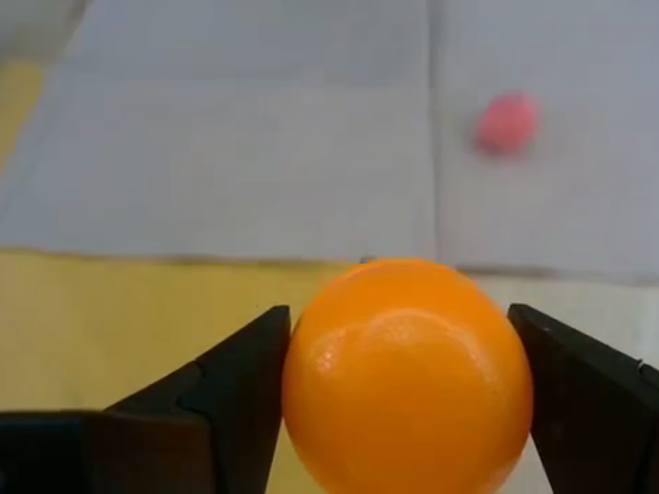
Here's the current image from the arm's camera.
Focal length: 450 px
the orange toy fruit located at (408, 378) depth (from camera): 75 mm
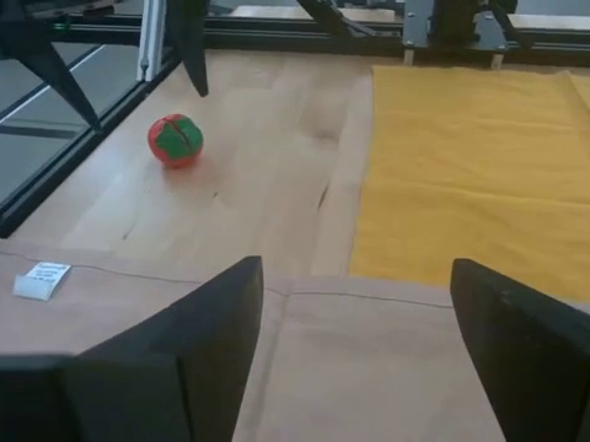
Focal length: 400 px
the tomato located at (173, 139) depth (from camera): 335 mm
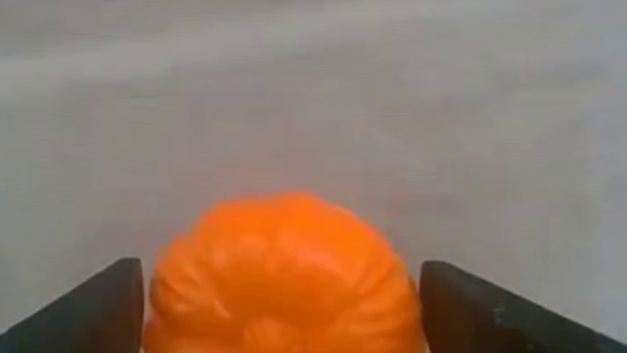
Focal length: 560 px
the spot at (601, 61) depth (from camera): 142 mm
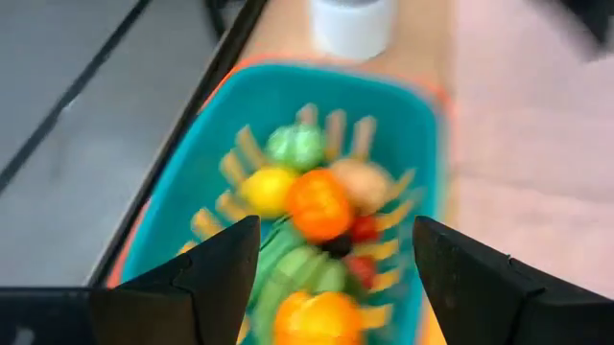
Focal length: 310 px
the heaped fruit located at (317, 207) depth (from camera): 212 mm
